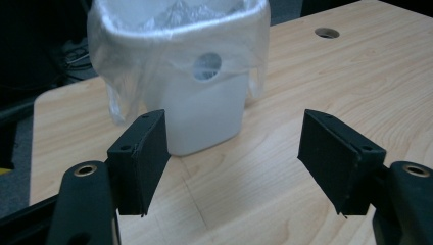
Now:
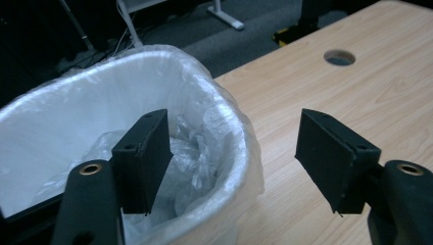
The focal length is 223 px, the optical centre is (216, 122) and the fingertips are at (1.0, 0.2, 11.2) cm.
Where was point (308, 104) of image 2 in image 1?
[299, 59]
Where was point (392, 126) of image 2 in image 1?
[361, 75]
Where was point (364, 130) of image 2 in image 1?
[340, 76]
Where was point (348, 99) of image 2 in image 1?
[331, 58]
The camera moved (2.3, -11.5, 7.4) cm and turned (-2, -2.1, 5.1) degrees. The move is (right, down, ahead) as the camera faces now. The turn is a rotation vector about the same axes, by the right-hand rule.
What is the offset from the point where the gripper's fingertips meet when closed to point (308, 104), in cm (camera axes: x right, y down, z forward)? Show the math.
Match in image 1: (299, 59)
Lens distortion: small
With the camera's turn undone = (299, 59) rotated by (2, 2.1, -5.1) degrees = (303, 42)
Shift in y = 42 - 104 = -62 px
Pixels from centre = 42 - 122 = -80 px
Depth = (focal length * move down - pixels from centre * move ahead) / shift = (223 * (-11.5) - (-80) * 7.4) / (-62) = (-2564.5 - (-592)) / (-62) = -1972.5 / (-62) = 31.8 cm
Right of the camera ~ 13.3 cm
Down from the camera ~ -2.6 cm
From the fingertips = (right, down, depth) - fingertips = (13.3, -2.6, 31.8) - (1.0, 0.2, 11.2) = (12.3, -2.8, 20.6) cm
Would the fingertips close on that exact spot? no
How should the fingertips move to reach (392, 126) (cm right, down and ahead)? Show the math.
Match in image 1: (361, 75)
Lens distortion: small
With the camera's turn undone = (361, 75) rotated by (2, 2.1, -5.1) degrees = (369, 52)
Shift in y = 52 - 126 = -74 px
Pixels from centre = 52 - 122 = -70 px
Depth = (focal length * move down - pixels from centre * move ahead) / shift = (223 * (-11.5) - (-70) * 7.4) / (-74) = (-2564.5 - (-518)) / (-74) = -2046.5 / (-74) = 27.7 cm
Right of the camera ~ 22.2 cm
Down from the camera ~ 0.4 cm
From the fingertips = (right, down, depth) - fingertips = (22.2, 0.4, 27.7) - (1.0, 0.2, 11.2) = (21.2, 0.2, 16.5) cm
Would the fingertips close on that exact spot? no
